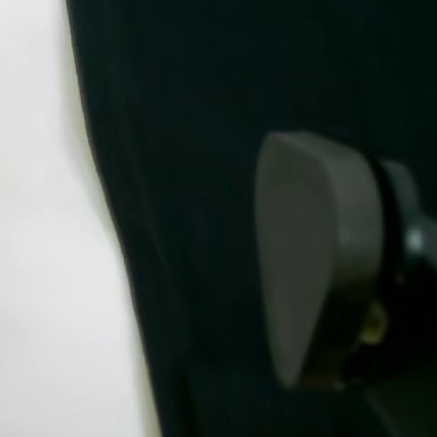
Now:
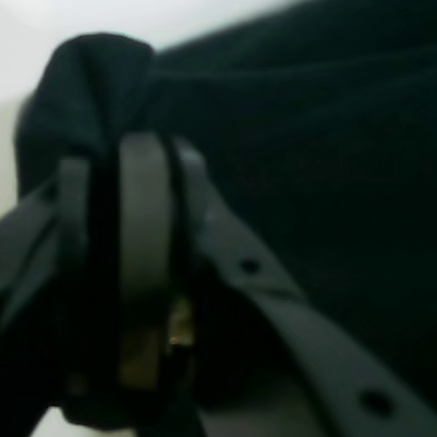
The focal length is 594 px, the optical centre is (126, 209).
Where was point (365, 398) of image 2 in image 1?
on the gripper
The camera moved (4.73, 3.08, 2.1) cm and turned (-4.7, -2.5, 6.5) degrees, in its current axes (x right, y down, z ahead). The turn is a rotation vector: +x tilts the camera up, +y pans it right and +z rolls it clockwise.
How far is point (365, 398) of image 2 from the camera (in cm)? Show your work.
Match in image 1: it moves with the camera, so can't triangulate
Depth ≈ 6.4 cm
